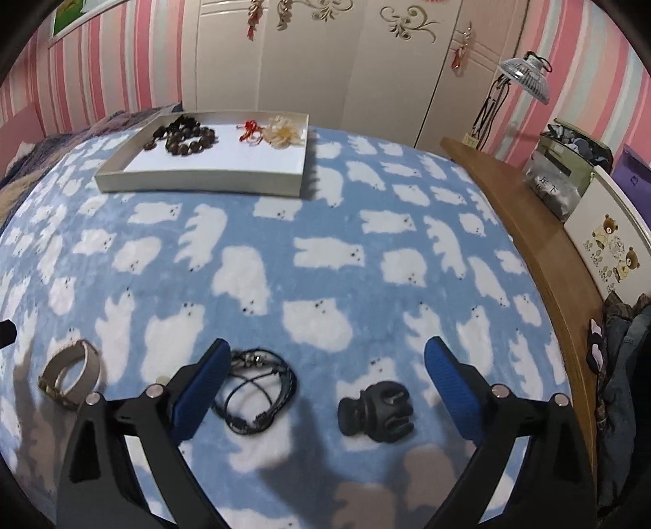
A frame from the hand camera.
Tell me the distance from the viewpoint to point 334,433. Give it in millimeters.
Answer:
156 millimeters.
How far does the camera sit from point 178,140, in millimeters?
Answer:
352 millimeters.
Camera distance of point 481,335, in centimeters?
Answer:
22.6 centimeters.
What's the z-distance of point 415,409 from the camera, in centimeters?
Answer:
17.4 centimeters.
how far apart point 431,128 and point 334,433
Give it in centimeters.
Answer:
132.5 centimeters.
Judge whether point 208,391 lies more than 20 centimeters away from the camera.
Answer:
Nope.
